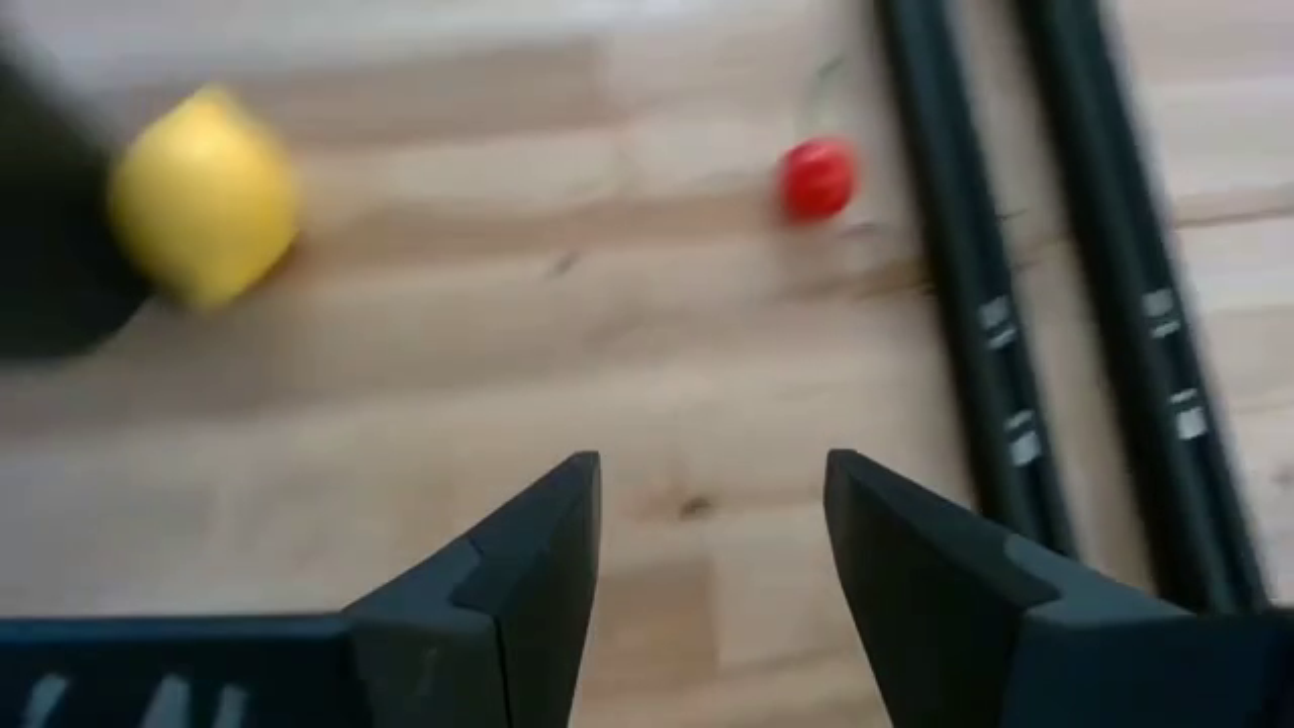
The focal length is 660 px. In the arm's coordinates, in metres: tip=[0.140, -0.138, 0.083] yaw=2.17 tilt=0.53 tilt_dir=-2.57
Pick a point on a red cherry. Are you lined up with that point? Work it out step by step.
Red cherry: at (819, 178)
Spot straight below the gripper: (688, 479)
Gap right in the picture ~ 0.042 m
Gap up in the picture ~ 0.096 m
Picture right, in the arm's axes = (cos(yaw), sin(yaw)) = (cos(2.17), sin(2.17)) = (-0.564, 0.826)
Picture up, in the arm's axes = (-sin(yaw), cos(yaw)) = (-0.826, -0.564)
Move = gap right * picture right + gap up * picture up = 0.042 * (-0.564, 0.826) + 0.096 * (-0.826, -0.564) = (-0.103, -0.019) m
Target = tip + move = (0.140, -0.138) + (-0.103, -0.019) = (0.037, -0.157) m
Distance to move = sqrt((-0.103)**2 + (-0.019)**2) = 0.105 m
Lined up (within 0.02 m)? 0.105 >= 0.02, so no
